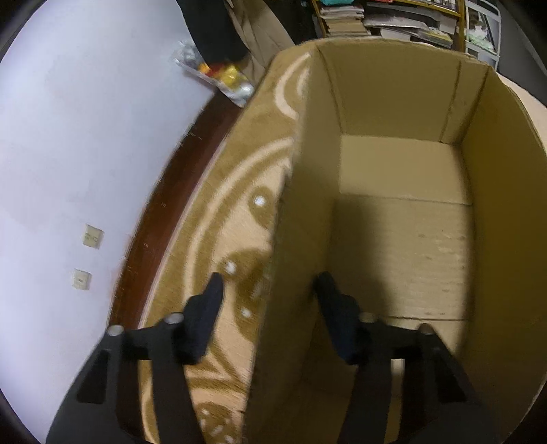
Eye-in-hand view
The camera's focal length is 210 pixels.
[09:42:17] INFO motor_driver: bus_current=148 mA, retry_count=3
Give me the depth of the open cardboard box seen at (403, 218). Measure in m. 0.151
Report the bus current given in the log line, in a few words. 148 mA
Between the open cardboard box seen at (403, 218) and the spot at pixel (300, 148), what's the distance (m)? 0.124
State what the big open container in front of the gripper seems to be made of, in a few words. brown cardboard
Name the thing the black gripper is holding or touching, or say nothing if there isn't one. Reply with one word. box
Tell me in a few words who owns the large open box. can't tell from the photo
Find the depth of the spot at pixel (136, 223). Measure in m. 0.859
